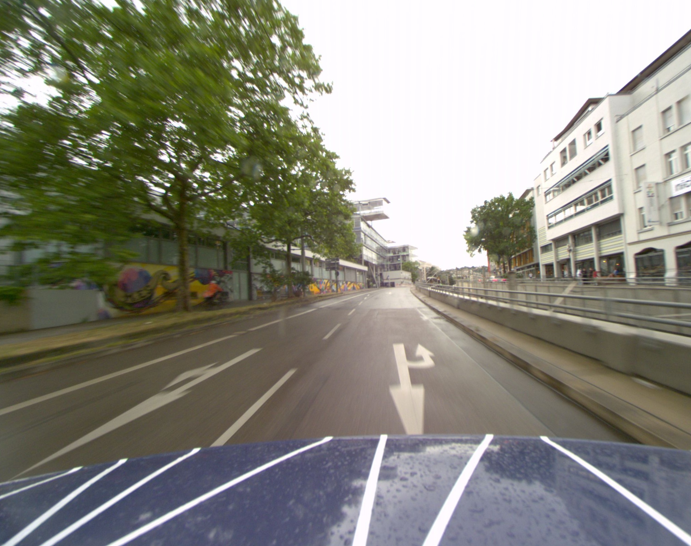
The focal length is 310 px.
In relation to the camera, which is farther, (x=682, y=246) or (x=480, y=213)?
(x=480, y=213)

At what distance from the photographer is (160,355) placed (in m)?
8.70

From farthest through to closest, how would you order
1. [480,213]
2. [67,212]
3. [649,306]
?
1. [480,213]
2. [649,306]
3. [67,212]

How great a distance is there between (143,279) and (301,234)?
11888 millimetres

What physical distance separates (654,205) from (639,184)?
3307mm

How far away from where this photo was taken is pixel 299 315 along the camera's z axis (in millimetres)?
16756

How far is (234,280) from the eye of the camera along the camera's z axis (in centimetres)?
2698

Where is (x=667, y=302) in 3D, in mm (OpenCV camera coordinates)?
(12998, 1174, 10984)

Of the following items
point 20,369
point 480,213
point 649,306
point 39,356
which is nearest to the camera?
point 20,369

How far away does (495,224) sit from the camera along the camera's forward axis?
58.0 m

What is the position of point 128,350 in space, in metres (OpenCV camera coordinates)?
(-5.66, 2.08, 9.10)

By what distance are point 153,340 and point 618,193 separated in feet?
118

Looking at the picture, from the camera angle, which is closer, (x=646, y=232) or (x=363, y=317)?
(x=363, y=317)

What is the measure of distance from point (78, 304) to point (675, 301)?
2631 centimetres

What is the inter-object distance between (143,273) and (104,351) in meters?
12.4

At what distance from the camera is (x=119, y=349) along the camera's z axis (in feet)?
29.9

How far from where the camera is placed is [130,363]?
26.3ft

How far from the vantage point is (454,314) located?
40.9 ft

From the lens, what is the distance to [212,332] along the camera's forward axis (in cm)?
1217

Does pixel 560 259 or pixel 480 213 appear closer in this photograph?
pixel 560 259

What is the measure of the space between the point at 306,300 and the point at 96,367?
661 inches

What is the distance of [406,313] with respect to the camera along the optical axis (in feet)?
49.7

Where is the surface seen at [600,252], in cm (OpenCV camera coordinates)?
(2758, -224, 3037)
